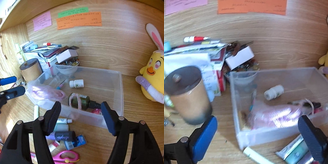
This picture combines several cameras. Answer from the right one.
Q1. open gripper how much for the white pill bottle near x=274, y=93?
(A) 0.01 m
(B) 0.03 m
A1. B

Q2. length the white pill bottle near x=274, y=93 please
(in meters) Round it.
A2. 0.06 m

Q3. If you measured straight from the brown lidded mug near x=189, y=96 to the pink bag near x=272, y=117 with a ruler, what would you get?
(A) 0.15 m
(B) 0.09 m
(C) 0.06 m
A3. A

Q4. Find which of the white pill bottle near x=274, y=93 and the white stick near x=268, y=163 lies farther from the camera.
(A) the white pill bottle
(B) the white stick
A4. A

